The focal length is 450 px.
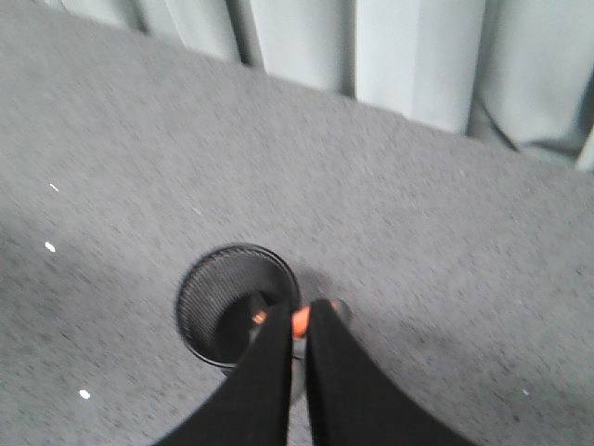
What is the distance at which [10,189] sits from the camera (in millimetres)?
499

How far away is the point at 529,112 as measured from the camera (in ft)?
1.614

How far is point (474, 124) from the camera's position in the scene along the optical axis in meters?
0.509

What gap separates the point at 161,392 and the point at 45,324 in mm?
131

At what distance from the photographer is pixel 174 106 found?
54.3 centimetres

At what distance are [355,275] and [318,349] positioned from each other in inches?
13.47

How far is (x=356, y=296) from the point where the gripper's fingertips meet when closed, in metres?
0.305

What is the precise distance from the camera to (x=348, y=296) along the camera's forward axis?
0.415m

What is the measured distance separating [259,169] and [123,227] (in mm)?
151

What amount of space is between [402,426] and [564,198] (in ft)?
1.513

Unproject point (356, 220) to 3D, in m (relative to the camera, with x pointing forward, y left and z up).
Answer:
(0.454, -0.056, -0.007)

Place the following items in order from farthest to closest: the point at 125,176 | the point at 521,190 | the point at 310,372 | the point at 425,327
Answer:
the point at 125,176, the point at 521,190, the point at 425,327, the point at 310,372

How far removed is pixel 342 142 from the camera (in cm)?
50.0

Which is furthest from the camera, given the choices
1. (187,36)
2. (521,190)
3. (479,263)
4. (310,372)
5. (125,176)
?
(187,36)

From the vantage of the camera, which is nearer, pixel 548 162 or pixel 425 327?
pixel 425 327

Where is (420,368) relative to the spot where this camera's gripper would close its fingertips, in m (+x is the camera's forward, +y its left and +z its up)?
(0.264, -0.100, -0.097)

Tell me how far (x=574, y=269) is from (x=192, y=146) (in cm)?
40.1

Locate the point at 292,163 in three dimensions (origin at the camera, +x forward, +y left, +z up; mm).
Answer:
(492, 8, 54)

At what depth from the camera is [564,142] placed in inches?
19.36

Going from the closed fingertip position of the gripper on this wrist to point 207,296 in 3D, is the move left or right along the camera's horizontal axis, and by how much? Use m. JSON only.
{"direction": "left", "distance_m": 0.075}

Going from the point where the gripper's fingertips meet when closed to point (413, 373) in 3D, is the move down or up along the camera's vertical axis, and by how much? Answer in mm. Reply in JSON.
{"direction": "down", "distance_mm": 101}

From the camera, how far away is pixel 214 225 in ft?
1.508

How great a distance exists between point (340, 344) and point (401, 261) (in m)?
0.352

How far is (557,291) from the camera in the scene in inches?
15.97

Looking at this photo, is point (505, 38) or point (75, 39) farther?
point (75, 39)

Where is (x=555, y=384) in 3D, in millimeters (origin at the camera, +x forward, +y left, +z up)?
(368, -205, -137)
